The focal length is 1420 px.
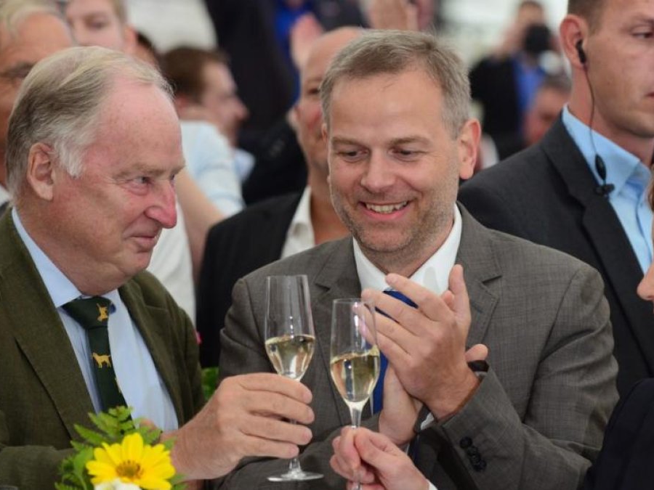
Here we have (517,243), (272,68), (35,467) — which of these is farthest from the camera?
(272,68)

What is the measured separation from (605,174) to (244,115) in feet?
16.6

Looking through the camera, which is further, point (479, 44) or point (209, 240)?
point (479, 44)

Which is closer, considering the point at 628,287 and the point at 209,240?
the point at 628,287

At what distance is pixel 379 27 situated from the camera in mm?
5631

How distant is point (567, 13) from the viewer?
5.18 metres

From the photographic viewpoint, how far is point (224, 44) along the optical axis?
10.2m

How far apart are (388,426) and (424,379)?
0.18m

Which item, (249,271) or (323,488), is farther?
(249,271)

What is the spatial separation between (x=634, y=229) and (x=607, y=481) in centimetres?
158

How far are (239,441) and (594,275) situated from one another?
116 centimetres

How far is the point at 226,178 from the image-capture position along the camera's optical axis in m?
6.69

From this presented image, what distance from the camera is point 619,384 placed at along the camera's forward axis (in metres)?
4.44

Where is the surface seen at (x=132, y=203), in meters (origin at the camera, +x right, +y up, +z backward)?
(-0.50, 0.11, -3.63)

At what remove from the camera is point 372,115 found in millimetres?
3606

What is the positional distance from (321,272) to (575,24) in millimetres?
1774

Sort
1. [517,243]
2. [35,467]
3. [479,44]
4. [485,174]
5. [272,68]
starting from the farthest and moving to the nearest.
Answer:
[479,44] > [272,68] > [485,174] > [517,243] > [35,467]

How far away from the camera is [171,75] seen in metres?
7.99

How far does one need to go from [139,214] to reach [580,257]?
1623mm

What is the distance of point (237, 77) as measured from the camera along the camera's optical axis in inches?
394

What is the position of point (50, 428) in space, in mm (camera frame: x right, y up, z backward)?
(-693, -461, -3570)

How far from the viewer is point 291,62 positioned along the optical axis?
10075 mm

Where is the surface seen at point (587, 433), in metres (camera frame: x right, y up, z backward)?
(0.66, -0.48, -3.62)
